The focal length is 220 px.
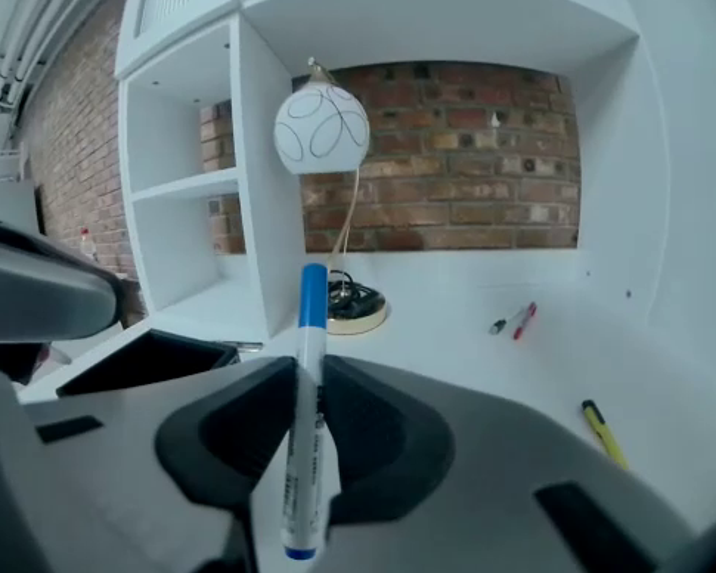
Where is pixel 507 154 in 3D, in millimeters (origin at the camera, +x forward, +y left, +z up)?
(458, -384, 304)

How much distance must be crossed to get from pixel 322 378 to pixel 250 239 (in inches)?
9.01

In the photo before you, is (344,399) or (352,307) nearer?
(344,399)

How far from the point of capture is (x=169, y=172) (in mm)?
329

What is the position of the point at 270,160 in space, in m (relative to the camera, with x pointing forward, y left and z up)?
(0.297, 0.133, 0.199)

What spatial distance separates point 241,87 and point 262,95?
0.064 metres

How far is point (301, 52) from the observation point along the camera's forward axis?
274mm

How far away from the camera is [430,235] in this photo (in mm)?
551

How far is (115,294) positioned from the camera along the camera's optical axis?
5.7 centimetres

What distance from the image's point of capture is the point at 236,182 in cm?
26.8

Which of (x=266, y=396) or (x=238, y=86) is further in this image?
(x=238, y=86)

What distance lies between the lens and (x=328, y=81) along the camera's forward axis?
8.75 inches

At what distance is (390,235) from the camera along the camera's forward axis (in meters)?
0.558

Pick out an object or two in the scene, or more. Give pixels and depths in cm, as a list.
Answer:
- blue marker (304,424): 10.8 cm

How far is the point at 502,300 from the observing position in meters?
0.435

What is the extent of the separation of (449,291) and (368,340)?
243 millimetres

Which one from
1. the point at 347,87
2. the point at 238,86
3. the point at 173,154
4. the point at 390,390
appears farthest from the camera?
the point at 347,87

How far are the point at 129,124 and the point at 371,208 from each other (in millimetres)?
566
